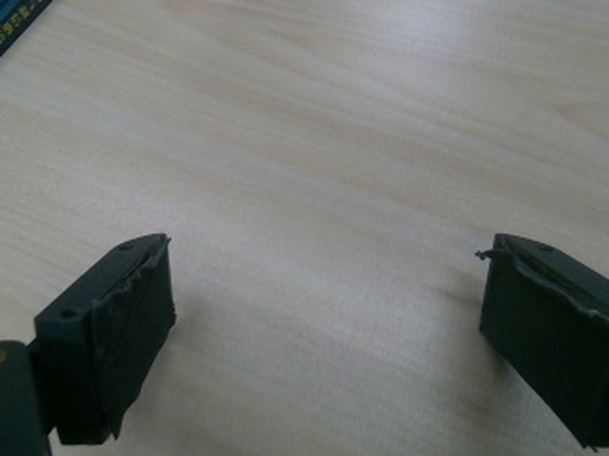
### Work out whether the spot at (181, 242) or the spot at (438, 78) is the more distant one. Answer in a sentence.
It's the spot at (438, 78).

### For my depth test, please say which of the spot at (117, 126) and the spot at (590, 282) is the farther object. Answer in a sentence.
I think the spot at (117, 126).

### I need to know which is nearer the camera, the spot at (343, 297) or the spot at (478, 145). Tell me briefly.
Closer: the spot at (343, 297)

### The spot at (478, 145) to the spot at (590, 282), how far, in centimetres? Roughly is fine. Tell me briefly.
7 centimetres or so.

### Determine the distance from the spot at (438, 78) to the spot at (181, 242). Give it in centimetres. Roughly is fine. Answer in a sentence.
My estimate is 10 centimetres.

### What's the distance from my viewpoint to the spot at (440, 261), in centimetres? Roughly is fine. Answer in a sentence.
Its depth is about 11 centimetres.

